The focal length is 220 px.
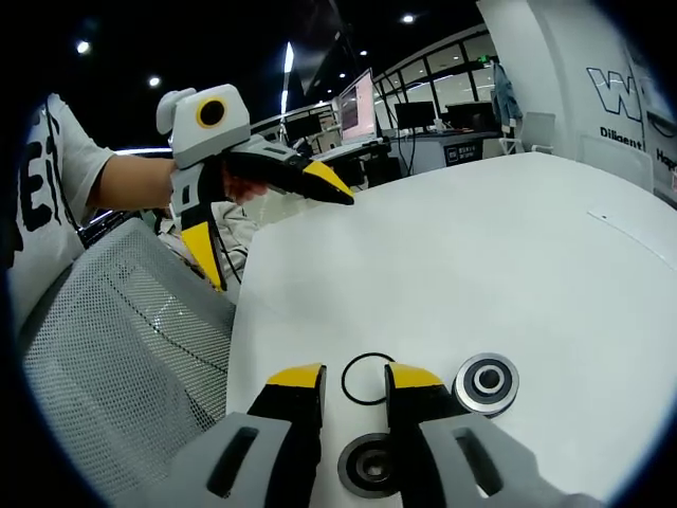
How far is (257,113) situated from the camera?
12.618 feet

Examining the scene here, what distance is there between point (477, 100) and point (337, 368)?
380.1 cm

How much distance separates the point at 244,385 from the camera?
0.16m

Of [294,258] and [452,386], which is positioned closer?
[452,386]

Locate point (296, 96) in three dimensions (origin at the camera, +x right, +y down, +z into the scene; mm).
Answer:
(-1084, -3413, 3700)

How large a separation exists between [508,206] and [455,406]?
0.36 m

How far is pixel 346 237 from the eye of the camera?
352 mm

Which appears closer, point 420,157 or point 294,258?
point 294,258

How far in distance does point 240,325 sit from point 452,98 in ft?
13.79

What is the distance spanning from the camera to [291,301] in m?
0.25

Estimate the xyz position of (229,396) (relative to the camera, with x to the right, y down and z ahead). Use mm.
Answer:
(-105, 120, 149)

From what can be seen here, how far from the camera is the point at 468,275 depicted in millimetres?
202

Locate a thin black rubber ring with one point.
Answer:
[368,378]

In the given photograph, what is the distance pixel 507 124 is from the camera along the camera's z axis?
148.5 centimetres

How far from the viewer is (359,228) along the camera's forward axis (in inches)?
14.54

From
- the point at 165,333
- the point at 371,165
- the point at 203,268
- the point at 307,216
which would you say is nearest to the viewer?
the point at 203,268

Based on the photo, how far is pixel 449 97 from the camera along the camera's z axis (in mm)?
2802

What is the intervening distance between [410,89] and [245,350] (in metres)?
4.94
